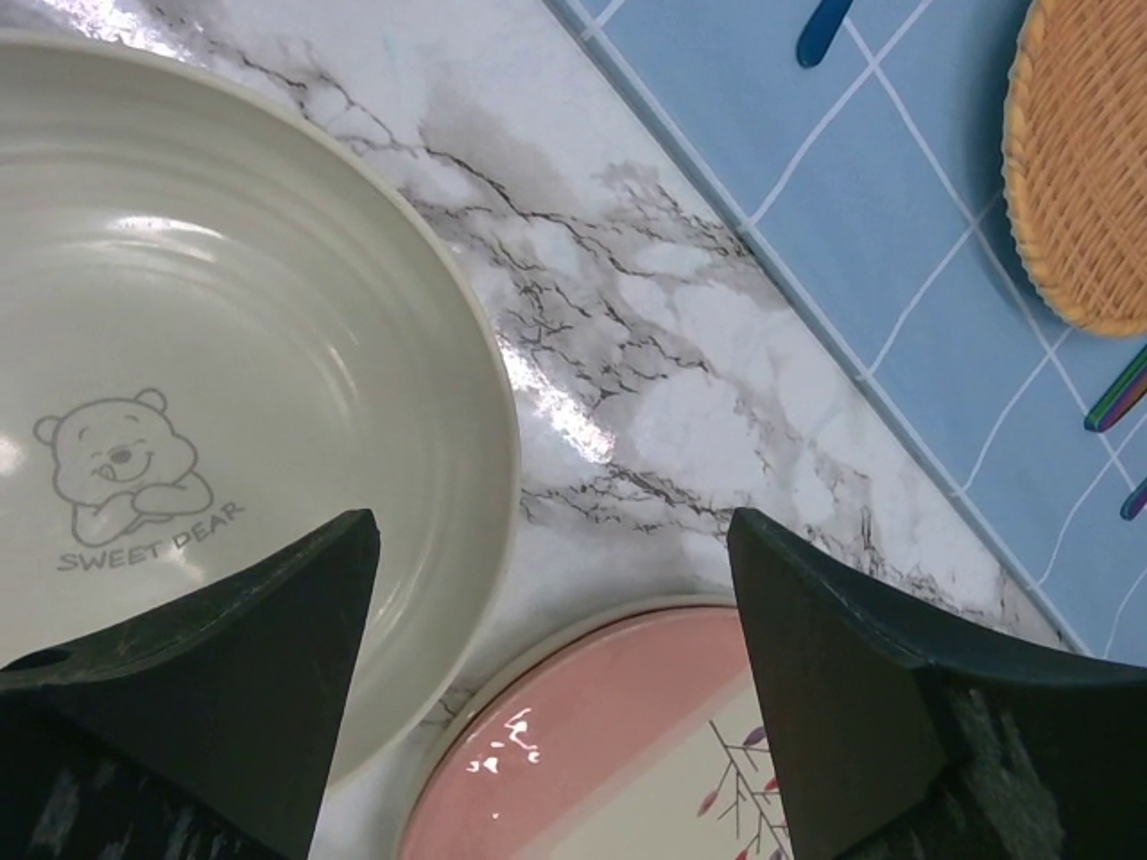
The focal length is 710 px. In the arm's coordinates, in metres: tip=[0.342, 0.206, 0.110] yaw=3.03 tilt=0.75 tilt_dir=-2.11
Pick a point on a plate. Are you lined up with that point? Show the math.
Plate: at (248, 353)
Spot straight below the gripper: (485, 467)
Offset right in the image ≈ -0.060 m
Offset up in the image ≈ 0.034 m
Image right, in the arm's axes = (cos(yaw), sin(yaw)) = (cos(3.03), sin(3.03)) = (-0.994, 0.111)
Image up, in the arm's axes = (-sin(yaw), cos(yaw)) = (-0.111, -0.994)
Move = offset right × image right + offset up × image up = -0.060 × (-0.994, 0.111) + 0.034 × (-0.111, -0.994) = (0.056, -0.040) m
Goal = tip + move = (0.342, 0.206) + (0.056, -0.040) = (0.398, 0.166) m
Distance to move = √(0.056² + (-0.040)²) = 0.069 m
Lined up (within 0.02 m)? 0.069 ≥ 0.02, so no
